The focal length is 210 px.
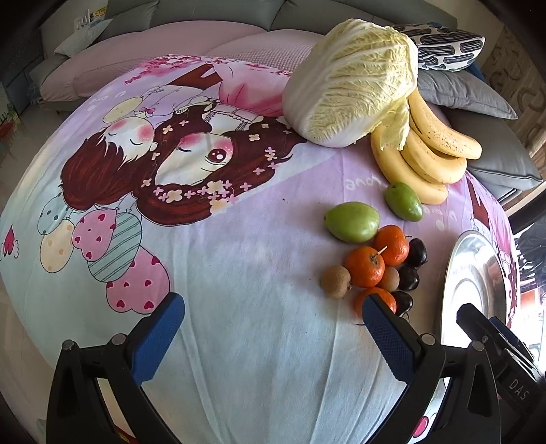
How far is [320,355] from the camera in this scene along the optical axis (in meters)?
0.153

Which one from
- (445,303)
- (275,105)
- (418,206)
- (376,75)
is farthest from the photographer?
(275,105)

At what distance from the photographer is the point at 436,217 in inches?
9.08

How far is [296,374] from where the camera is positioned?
0.473 feet

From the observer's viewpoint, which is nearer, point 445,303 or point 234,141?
point 445,303

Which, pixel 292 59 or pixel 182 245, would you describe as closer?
pixel 182 245

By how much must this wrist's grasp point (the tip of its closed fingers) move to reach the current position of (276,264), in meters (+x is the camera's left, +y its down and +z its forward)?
(-0.004, -0.009, 0.048)

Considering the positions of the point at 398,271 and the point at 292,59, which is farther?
the point at 292,59

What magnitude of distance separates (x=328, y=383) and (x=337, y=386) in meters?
0.010

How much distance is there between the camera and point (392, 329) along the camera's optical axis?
0.073 m

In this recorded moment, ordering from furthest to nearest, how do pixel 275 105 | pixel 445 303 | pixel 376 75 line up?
pixel 275 105
pixel 445 303
pixel 376 75

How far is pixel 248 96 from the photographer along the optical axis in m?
0.266

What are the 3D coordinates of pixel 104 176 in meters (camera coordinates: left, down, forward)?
(0.202, -0.070, 0.185)

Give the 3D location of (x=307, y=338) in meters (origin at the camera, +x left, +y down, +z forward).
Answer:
(-0.029, 0.086, 0.157)

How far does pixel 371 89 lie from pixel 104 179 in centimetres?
29.8

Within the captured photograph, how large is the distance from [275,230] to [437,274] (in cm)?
21.1

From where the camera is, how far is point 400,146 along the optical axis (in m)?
0.165

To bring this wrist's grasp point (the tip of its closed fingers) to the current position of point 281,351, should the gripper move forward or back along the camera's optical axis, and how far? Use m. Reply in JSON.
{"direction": "forward", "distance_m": 0.019}

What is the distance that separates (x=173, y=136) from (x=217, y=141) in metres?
0.060

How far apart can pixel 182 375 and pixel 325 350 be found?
122 mm

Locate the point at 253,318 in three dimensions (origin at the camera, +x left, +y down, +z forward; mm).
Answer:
(15, 67, 158)

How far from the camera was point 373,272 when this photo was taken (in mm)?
162

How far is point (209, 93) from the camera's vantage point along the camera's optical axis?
252 millimetres

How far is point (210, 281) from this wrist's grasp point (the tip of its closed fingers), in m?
0.061

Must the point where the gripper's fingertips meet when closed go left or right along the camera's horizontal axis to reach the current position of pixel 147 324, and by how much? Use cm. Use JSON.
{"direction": "left", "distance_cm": 5.3}

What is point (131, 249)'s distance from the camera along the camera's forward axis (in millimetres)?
162

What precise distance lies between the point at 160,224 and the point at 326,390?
0.212m
